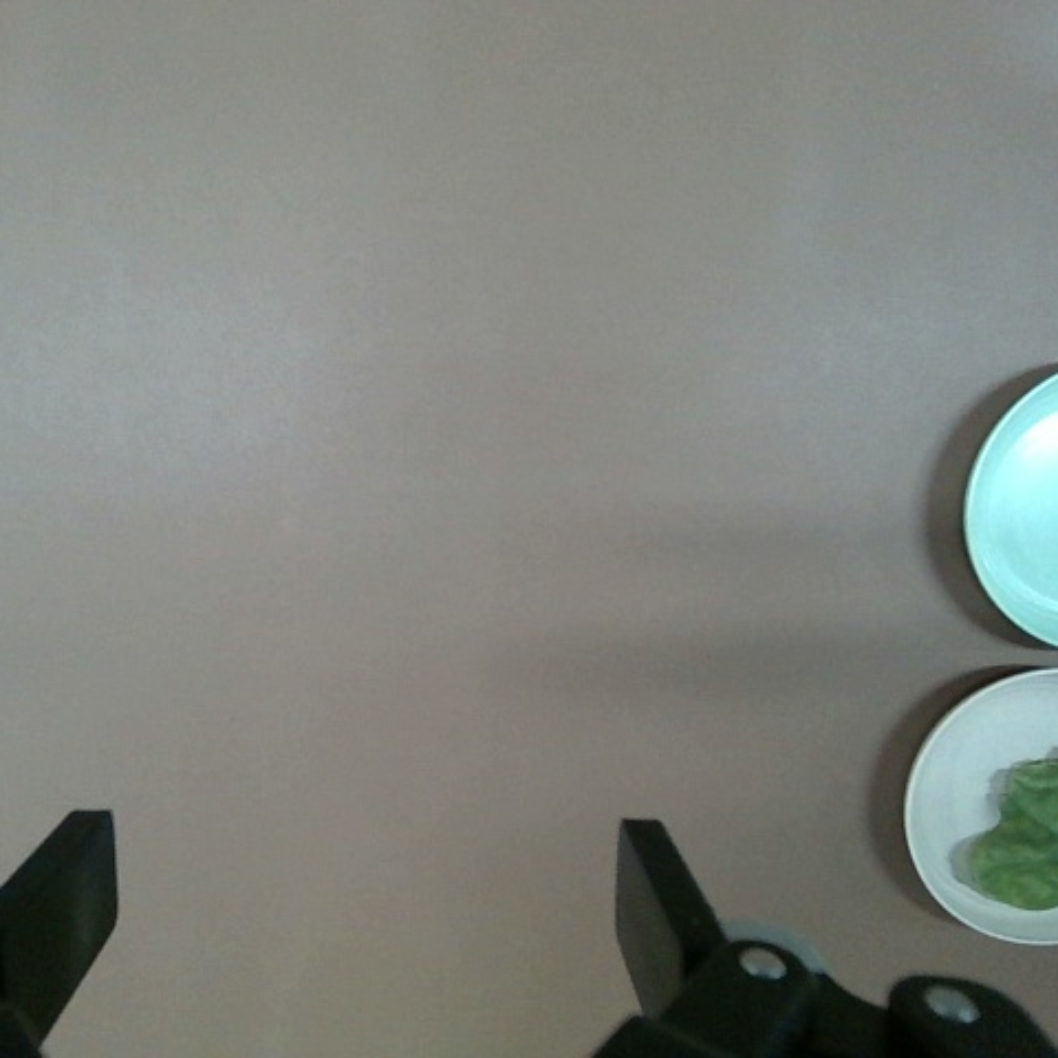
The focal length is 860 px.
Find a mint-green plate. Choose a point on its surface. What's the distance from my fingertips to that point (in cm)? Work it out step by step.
Where the fingertips would meet: pixel (367, 861), depth ~ 16.4 cm
Mint-green plate: pixel (1043, 486), depth ~ 57.0 cm
Forward = object depth - fingertip depth = 57.0 - 16.4 = 40.6 cm
Right of the fingertips ~ 43.0 cm
Down from the fingertips ~ -9.8 cm
Total distance = sqrt(forward**2 + right**2 + down**2) = sqrt(40.6**2 + 43.0**2 + (-9.8)**2) = 59.9 cm
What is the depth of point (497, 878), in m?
0.623
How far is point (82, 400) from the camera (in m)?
0.592
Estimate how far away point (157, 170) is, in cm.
57.3
